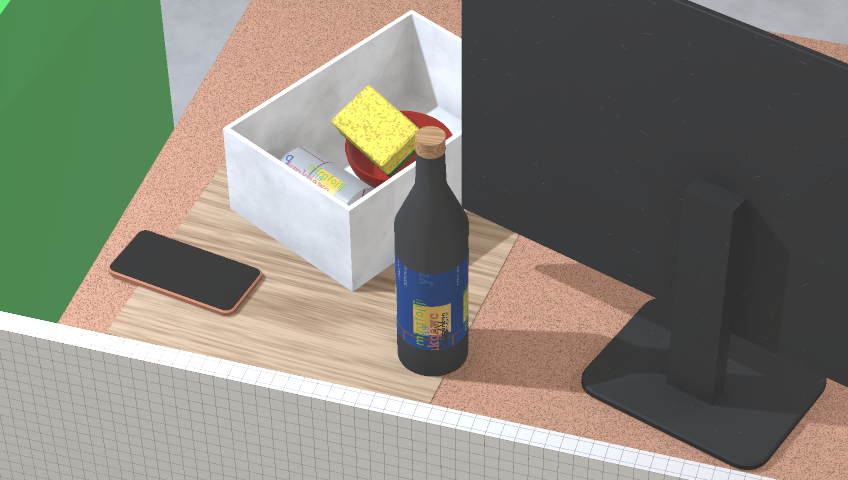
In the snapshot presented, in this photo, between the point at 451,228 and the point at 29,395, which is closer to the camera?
the point at 29,395

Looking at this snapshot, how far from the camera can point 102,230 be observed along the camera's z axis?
10.121 feet

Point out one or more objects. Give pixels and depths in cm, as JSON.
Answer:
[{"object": "sponge", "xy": [377, 130], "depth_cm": 257.4}, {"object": "phone", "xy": [185, 272], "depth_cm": 251.7}]

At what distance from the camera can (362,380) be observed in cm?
240.4

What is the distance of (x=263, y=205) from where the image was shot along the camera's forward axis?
254.8 centimetres

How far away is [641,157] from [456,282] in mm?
234

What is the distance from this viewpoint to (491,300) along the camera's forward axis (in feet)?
8.179

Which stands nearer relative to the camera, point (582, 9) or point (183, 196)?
point (582, 9)

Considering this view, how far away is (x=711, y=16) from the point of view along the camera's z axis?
2086mm

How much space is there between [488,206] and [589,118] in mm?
216

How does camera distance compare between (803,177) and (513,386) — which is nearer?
(803,177)

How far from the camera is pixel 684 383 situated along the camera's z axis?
236.6 centimetres

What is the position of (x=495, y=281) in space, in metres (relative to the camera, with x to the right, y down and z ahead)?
(0.079, 0.046, 2.515)

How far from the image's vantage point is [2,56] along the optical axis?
266.3cm

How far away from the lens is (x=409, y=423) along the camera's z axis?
1.841m

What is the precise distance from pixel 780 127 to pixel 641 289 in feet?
1.026

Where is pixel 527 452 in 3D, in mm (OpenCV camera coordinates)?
(83, 170, 1821)

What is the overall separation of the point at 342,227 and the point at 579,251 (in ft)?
0.853
